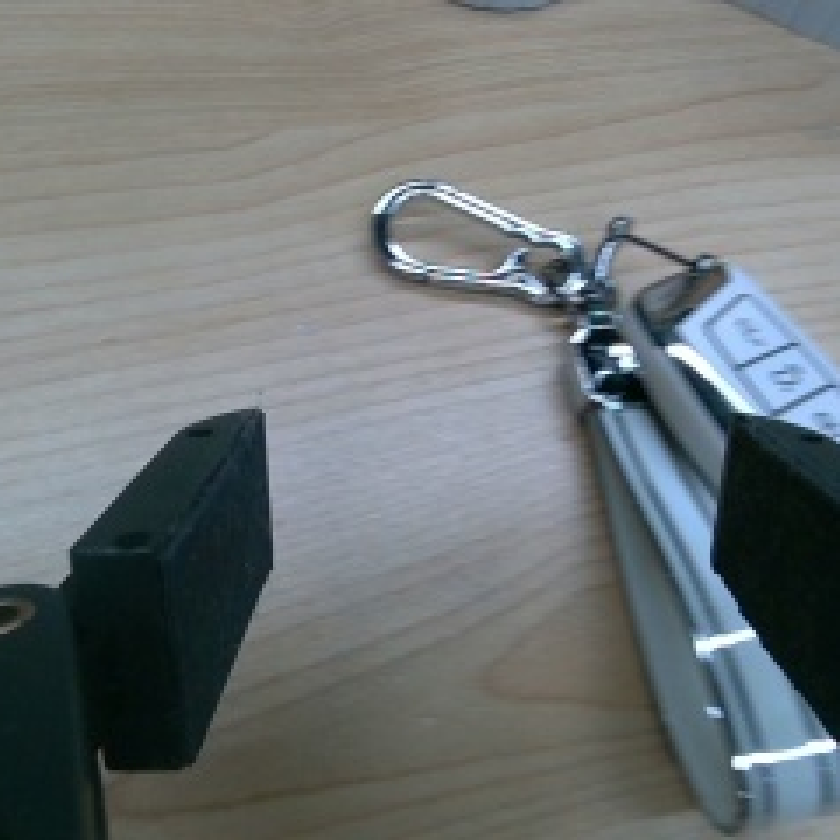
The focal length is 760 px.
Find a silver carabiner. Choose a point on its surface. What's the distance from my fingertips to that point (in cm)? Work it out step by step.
Where the fingertips would meet: pixel (488, 471), depth ≈ 11.4 cm
Silver carabiner: pixel (554, 288), depth ≈ 16.1 cm
Forward = object depth - fingertip depth = 16.1 - 11.4 = 4.7 cm
Right of the fingertips ≈ 1.8 cm
Down from the fingertips ≈ -3.5 cm
Total distance = √(forward² + right² + down²) = √(4.7² + 1.8² + (-3.5)²) = 6.1 cm
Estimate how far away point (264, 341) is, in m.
0.149
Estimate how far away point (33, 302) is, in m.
0.147
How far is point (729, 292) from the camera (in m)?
0.146
